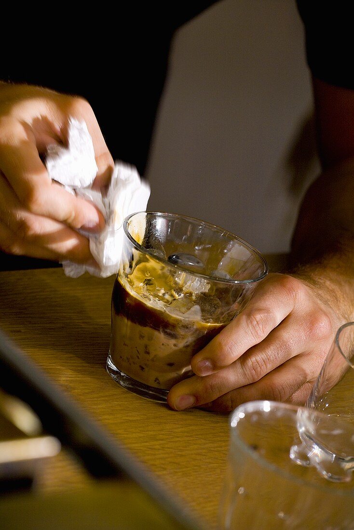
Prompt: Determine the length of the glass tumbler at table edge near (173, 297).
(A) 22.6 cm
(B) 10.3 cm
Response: (B) 10.3 cm

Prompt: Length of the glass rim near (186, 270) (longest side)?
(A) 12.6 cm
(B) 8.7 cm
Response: (B) 8.7 cm

